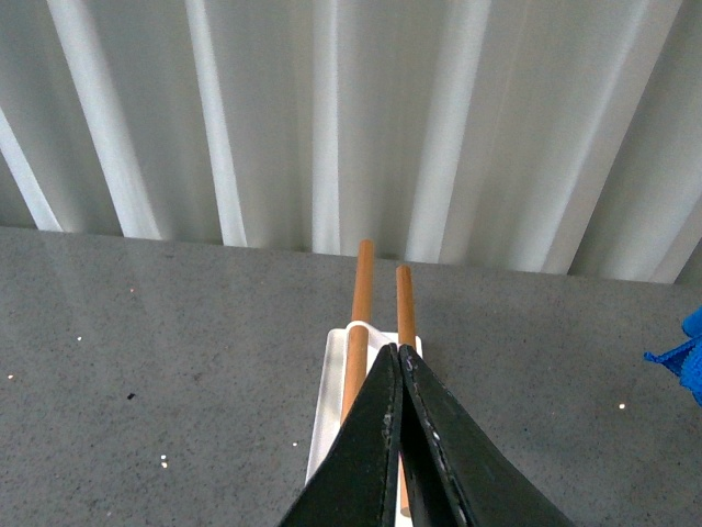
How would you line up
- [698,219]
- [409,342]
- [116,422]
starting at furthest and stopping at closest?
1. [698,219]
2. [116,422]
3. [409,342]

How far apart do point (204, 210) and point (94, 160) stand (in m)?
0.166

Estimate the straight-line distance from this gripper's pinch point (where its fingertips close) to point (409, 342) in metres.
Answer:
0.257

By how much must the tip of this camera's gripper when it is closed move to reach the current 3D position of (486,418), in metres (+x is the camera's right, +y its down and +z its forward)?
(0.124, 0.124, 0.326)

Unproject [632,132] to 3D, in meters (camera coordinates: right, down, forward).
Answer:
(0.356, -0.174, 0.548)

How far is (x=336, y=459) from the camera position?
6.5 centimetres

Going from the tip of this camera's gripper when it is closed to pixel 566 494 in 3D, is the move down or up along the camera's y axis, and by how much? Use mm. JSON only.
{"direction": "down", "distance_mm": 169}

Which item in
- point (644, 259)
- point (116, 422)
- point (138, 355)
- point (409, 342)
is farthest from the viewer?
point (644, 259)

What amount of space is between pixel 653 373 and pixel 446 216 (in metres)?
0.305

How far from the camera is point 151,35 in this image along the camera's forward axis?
20.63 inches

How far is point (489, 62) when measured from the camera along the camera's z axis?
48.1 centimetres

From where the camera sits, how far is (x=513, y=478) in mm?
62

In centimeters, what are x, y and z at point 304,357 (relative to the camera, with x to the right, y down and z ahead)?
(-5.2, 9.6, 48.4)

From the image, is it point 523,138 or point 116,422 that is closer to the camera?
point 116,422

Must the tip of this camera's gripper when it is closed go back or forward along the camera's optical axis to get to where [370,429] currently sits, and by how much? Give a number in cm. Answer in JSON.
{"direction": "back", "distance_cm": 3.1}

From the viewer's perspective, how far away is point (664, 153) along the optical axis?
1.770 ft

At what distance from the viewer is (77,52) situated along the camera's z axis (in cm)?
50.2

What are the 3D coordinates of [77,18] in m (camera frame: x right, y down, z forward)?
(-0.302, -0.277, 0.477)

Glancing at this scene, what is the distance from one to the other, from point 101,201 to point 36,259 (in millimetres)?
126

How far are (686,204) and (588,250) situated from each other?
14.3cm

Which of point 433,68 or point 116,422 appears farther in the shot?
point 433,68

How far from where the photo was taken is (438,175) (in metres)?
0.572

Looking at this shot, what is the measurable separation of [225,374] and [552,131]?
48.0 cm

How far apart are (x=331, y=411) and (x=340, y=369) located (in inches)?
2.12

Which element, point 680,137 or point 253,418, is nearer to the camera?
point 253,418

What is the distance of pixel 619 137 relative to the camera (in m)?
0.526

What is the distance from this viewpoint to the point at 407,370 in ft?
0.286
